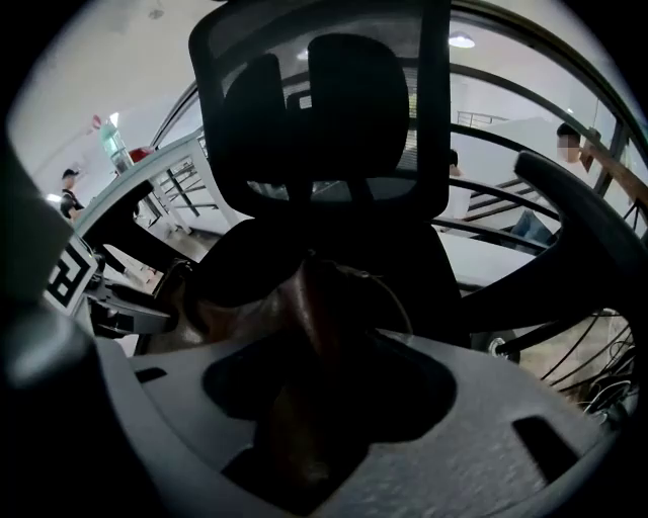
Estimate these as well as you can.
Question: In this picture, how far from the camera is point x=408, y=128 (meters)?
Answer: 0.156 m

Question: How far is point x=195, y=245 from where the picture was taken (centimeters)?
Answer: 115.9 cm

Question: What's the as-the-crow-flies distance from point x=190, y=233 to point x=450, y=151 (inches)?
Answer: 79.7 in

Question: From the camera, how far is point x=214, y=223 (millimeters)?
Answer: 1188 mm

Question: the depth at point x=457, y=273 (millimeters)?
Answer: 541 mm

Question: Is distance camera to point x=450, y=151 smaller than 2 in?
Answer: No

